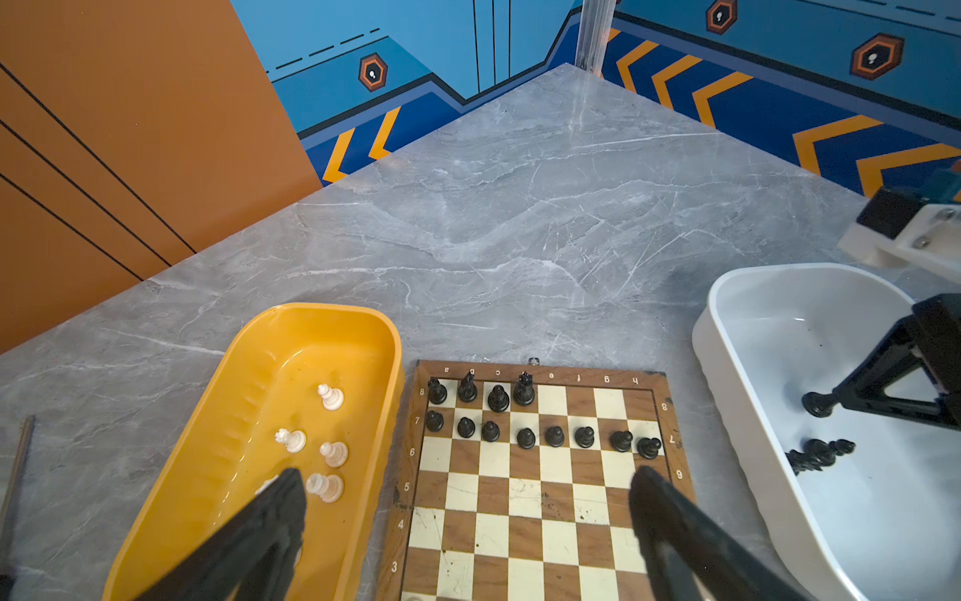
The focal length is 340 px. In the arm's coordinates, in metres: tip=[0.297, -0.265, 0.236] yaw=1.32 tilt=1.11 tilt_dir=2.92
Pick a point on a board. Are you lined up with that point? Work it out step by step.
Board: pixel (508, 522)
Spot straight below the gripper: (483, 536)
Offset right in the image ≈ 0.020 m
Offset up in the image ≈ 0.008 m
Image right, in the arm's axes = (cos(yaw), sin(yaw)) = (cos(1.32), sin(1.32)) = (0.248, 0.969)
Image up, in the arm's axes = (-sin(yaw), cos(yaw)) = (-0.969, 0.248)
Move = offset right × image right + offset up × image up = 0.020 × (0.248, 0.969) + 0.008 × (-0.969, 0.248) = (-0.003, 0.021) m
New position = tip + move = (0.297, -0.265) + (-0.003, 0.021) = (0.294, -0.244) m
Length of the move = √((-0.003)² + 0.021²) = 0.021 m
Lined up (within 0.02 m)? 0.021 ≥ 0.02, so no
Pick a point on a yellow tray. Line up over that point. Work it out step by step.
Yellow tray: pixel (305, 345)
Spot straight below the gripper: (483, 536)
Offset right in the image ≈ -0.189 m
Offset up in the image ≈ 0.165 m
Image right, in the arm's axes = (cos(yaw), sin(yaw)) = (cos(1.32), sin(1.32)) = (0.248, 0.969)
Image up, in the arm's axes = (-sin(yaw), cos(yaw)) = (-0.969, 0.248)
Move = offset right × image right + offset up × image up = -0.189 × (0.248, 0.969) + 0.165 × (-0.969, 0.248) = (-0.207, -0.142) m
New position = tip + move = (0.297, -0.265) + (-0.207, -0.142) = (0.090, -0.407) m
Length of the move = √((-0.207)² + (-0.142)²) = 0.251 m
Lined up before moving (within 0.02 m)? 0.251 ≥ 0.02, so no
